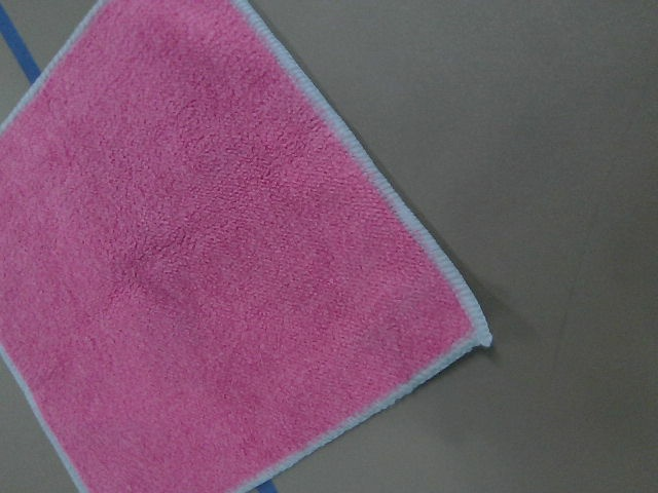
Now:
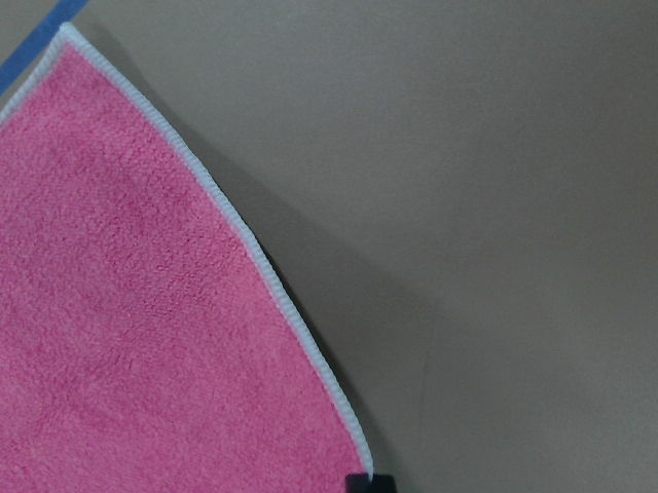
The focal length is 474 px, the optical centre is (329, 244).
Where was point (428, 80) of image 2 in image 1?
out of view
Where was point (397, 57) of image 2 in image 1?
out of view
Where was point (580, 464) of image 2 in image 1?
out of view
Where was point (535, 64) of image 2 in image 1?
out of view
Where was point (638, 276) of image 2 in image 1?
out of view
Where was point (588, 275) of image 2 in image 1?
out of view
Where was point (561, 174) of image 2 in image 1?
out of view
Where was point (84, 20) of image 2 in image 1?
out of view
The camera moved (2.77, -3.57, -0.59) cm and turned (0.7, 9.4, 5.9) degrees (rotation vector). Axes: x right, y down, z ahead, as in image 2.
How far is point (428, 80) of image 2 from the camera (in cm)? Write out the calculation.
In image 1: out of view, so can't triangulate
Depth ≈ 19.0 cm
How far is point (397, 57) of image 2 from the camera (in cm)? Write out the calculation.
In image 1: out of view, so can't triangulate
Depth ≈ 19.1 cm
